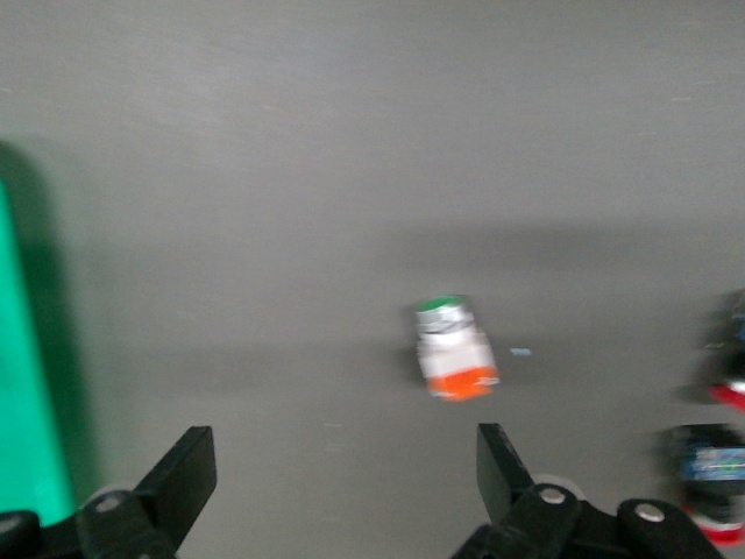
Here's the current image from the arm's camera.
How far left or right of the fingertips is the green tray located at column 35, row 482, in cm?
Left by 23.6 cm.
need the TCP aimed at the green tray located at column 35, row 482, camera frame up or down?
Down.
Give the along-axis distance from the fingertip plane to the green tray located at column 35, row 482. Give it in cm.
15.2 cm.
